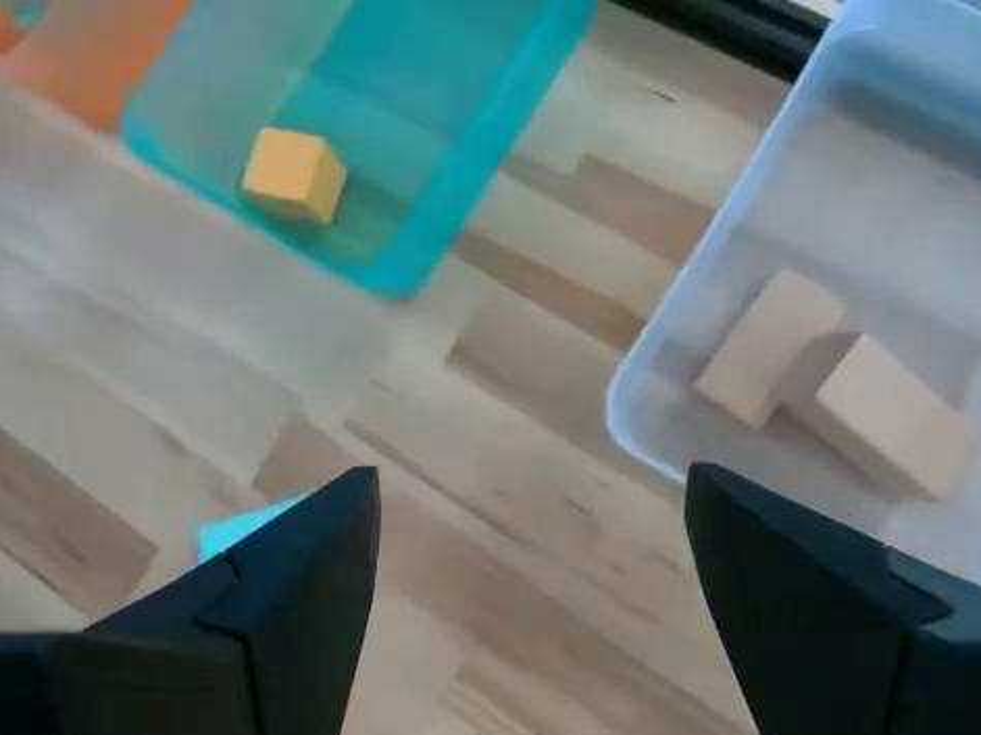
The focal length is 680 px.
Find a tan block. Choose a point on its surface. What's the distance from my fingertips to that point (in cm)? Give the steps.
Where the fingertips would meet: at (543, 491), depth ≈ 10.9 cm
Tan block: at (794, 313), depth ≈ 26.8 cm
Forward = object depth − fingertip depth = 26.8 − 10.9 = 15.9 cm
Right of the fingertips ≈ 11.5 cm
Down from the fingertips ≈ -4.3 cm
Distance = √(forward² + right² + down²) = √(15.9² + 11.5² + (-4.3)²) = 20.1 cm
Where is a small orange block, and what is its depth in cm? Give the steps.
Position in the image: (294, 175)
Edges: (251, 160), (340, 189)
Apparent size = √((340 − 251)² + (189 − 160)²) = 94 px
Real size ≈ 4.0 cm
Distance = focal length × real size / apparent size = 680 × 4.0 / 94 = 28.9 cm
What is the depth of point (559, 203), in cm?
30.5
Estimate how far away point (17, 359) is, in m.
0.33
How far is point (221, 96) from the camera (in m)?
0.32
